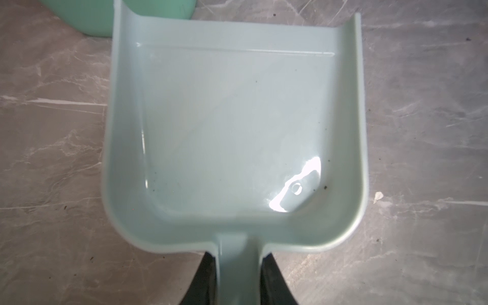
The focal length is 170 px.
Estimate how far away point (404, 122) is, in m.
0.189
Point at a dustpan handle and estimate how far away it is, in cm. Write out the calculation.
Pixel: (239, 258)
Edge pixels: (216, 269), (260, 269)
Size in the image = 260 - 216 = 44 px
True size ≈ 1.9 cm
Distance = focal length × true size / size in the image = 170 × 1.9 / 44 = 7.3 cm
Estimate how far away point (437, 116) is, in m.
0.189
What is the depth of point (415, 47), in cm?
20.6
